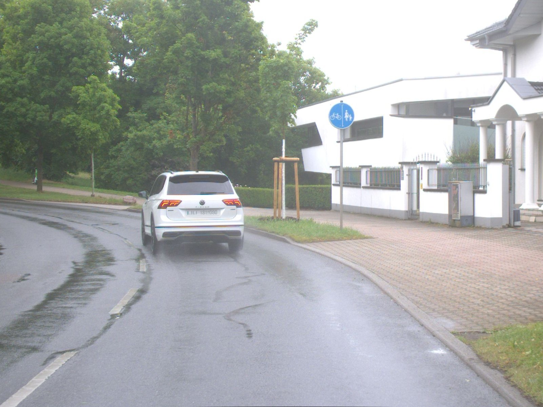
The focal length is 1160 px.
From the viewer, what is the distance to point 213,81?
40568 millimetres

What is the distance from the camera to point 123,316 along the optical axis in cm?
1283

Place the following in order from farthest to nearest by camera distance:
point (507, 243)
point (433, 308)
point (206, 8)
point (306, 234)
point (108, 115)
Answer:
point (108, 115) > point (206, 8) > point (306, 234) > point (507, 243) > point (433, 308)

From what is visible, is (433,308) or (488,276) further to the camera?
(488,276)

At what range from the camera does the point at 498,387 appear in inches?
327

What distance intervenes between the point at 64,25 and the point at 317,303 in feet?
156

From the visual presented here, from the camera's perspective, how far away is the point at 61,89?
59292 millimetres

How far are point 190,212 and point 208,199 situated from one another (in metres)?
0.43

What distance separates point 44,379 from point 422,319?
474 cm

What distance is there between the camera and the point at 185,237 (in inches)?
872

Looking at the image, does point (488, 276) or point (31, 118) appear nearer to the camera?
point (488, 276)

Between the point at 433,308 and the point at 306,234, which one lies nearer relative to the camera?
the point at 433,308

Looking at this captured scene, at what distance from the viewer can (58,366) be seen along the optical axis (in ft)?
31.3

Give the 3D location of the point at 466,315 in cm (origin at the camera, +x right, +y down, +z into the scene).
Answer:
(207, 119, 1233)

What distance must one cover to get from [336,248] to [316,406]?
14.6 metres

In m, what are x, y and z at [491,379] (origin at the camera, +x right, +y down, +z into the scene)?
(1.65, 1.31, 8.70)

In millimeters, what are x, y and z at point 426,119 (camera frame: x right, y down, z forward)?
(7477, -4052, 56078)

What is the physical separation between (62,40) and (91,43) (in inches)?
60.5

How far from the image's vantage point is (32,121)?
5931 cm

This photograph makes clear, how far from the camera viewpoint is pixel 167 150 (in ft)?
257

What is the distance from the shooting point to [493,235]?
78.5 ft

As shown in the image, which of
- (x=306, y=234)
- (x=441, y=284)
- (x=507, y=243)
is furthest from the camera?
(x=306, y=234)

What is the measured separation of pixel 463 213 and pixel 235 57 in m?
13.5
